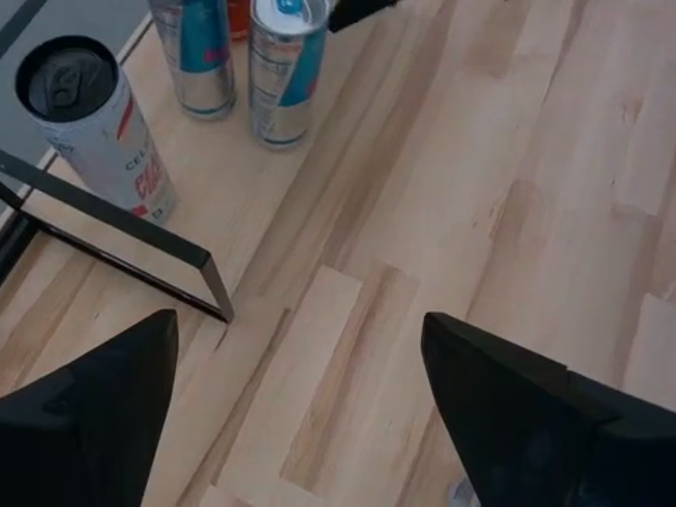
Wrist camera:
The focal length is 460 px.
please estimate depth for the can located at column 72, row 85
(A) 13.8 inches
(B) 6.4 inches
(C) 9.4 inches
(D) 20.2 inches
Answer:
C
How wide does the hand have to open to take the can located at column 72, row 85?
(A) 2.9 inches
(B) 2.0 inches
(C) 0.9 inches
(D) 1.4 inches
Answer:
B
